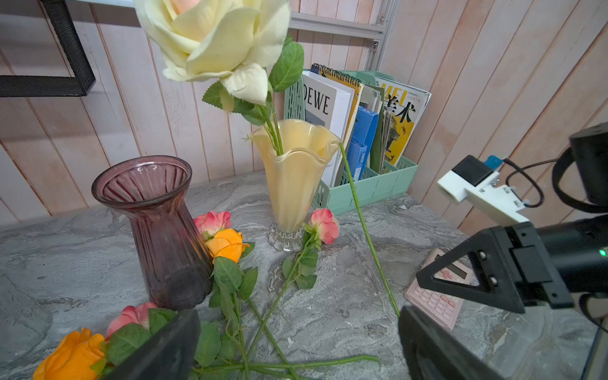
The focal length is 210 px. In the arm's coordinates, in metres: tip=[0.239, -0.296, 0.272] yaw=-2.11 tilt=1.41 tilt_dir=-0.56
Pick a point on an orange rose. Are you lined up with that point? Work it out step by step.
Orange rose: at (226, 246)
Where the gripper would land, going straight down: below the image
Error right in the image ~ -0.101 m
Error up in the image ~ 0.192 m
Image right, in the arm's axes = (cos(yaw), sin(yaw)) = (cos(-2.11), sin(-2.11)) = (-0.513, -0.858)
Image up, in the arm's axes = (-sin(yaw), cos(yaw)) = (0.858, -0.513)
Move = error right * image right + error up * image up = -0.101 * (-0.513, -0.858) + 0.192 * (0.858, -0.513) = (0.217, -0.012) m
New position = tip + move = (0.239, -0.296) + (0.217, -0.012) = (0.456, -0.308) m
Length of the move = sqrt(0.217**2 + (-0.012)**2) = 0.217 m
Lined up (within 0.02 m)? 0.217 >= 0.02, so no
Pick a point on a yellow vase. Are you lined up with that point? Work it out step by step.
Yellow vase: at (294, 170)
Where the gripper would land, going straight down: below the image
Error right in the image ~ 0.001 m
Error up in the image ~ 0.224 m
Image right, in the arm's axes = (cos(yaw), sin(yaw)) = (cos(-2.11), sin(-2.11)) = (-0.513, -0.858)
Image up, in the arm's axes = (-sin(yaw), cos(yaw)) = (0.858, -0.513)
Move = error right * image right + error up * image up = 0.001 * (-0.513, -0.858) + 0.224 * (0.858, -0.513) = (0.192, -0.116) m
New position = tip + move = (0.239, -0.296) + (0.192, -0.116) = (0.431, -0.412) m
Length of the move = sqrt(0.192**2 + (-0.116)**2) = 0.224 m
Lined up (within 0.02 m)? 0.224 >= 0.02, so no
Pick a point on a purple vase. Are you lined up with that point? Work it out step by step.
Purple vase: at (142, 187)
Where the gripper would land, going straight down: below the image
Error right in the image ~ -0.190 m
Error up in the image ~ 0.176 m
Image right, in the arm's axes = (cos(yaw), sin(yaw)) = (cos(-2.11), sin(-2.11)) = (-0.513, -0.858)
Image up, in the arm's axes = (-sin(yaw), cos(yaw)) = (0.858, -0.513)
Move = error right * image right + error up * image up = -0.190 * (-0.513, -0.858) + 0.176 * (0.858, -0.513) = (0.248, 0.073) m
New position = tip + move = (0.239, -0.296) + (0.248, 0.073) = (0.487, -0.223) m
Length of the move = sqrt(0.248**2 + 0.073**2) = 0.259 m
Lined up (within 0.02 m)? 0.259 >= 0.02, so no
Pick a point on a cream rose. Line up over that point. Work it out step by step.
Cream rose: at (218, 38)
Where the gripper would land, going straight down: below the image
Error right in the image ~ -0.049 m
Error up in the image ~ 0.085 m
Image right, in the arm's axes = (cos(yaw), sin(yaw)) = (cos(-2.11), sin(-2.11)) = (-0.513, -0.858)
Image up, in the arm's axes = (-sin(yaw), cos(yaw)) = (0.858, -0.513)
Move = error right * image right + error up * image up = -0.049 * (-0.513, -0.858) + 0.085 * (0.858, -0.513) = (0.098, -0.002) m
New position = tip + move = (0.239, -0.296) + (0.098, -0.002) = (0.337, -0.298) m
Length of the move = sqrt(0.098**2 + (-0.002)**2) = 0.098 m
Lined up already (within 0.02 m)? 0.098 >= 0.02, so no
